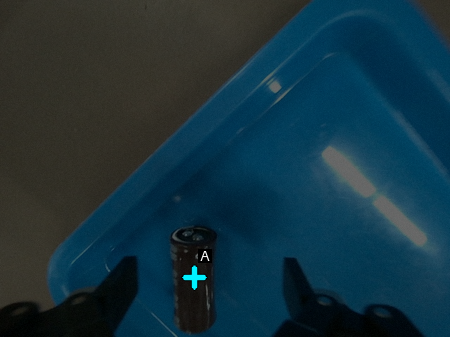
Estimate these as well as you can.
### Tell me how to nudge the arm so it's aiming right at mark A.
0.009 m to the left, 0.000 m down

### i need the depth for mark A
0.161 m

